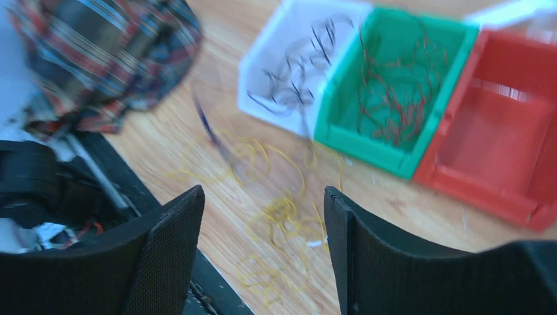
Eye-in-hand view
**Question:** How far must the arm move sideways so the gripper is aligned with the translucent white plastic bin @ (x=293, y=42) (centimetres)?
**Answer:** right: 3.1 cm

**Question:** Please estimate how far the translucent white plastic bin @ (x=293, y=42) lies ahead of the gripper tips along its pointing axis. Use centimetres.
**Answer:** about 32.1 cm

